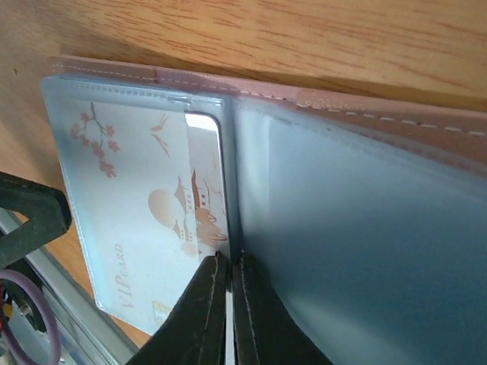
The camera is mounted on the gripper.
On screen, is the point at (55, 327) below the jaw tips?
yes

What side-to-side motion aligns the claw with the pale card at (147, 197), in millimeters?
left by 24

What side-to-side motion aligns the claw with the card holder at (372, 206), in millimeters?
right by 26

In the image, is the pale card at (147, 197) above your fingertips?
yes

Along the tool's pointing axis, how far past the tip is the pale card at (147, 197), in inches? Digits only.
0.5

